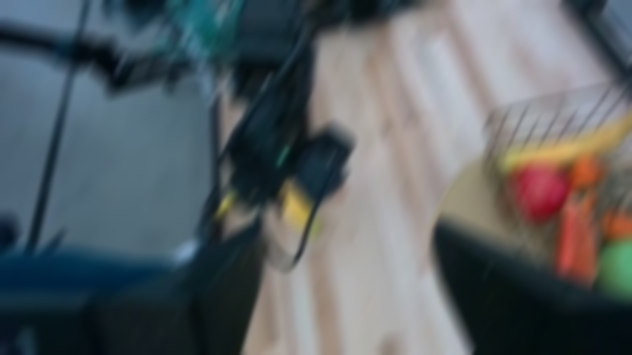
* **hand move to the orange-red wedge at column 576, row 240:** Right 316 millimetres, then down 155 millimetres, then forward 249 millimetres
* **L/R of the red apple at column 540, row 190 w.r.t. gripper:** Right
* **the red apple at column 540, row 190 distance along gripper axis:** 305 millimetres
